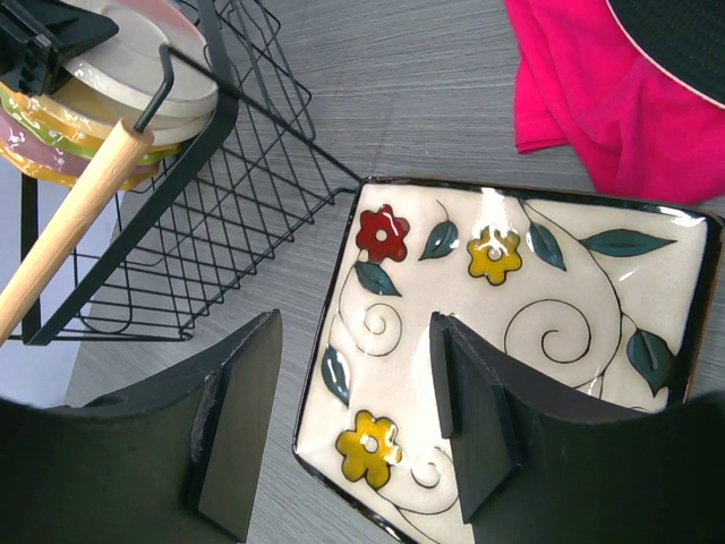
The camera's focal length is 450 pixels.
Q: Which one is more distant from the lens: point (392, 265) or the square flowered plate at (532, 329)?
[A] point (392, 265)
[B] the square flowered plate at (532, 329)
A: A
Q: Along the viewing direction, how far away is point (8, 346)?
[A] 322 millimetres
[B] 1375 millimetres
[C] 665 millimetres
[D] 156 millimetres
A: C
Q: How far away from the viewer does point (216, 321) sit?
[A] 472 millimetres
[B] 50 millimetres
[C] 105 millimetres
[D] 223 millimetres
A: A
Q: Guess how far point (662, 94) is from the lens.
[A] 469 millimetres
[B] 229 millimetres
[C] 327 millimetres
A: B
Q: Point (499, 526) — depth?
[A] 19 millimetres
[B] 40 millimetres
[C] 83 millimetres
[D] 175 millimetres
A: C
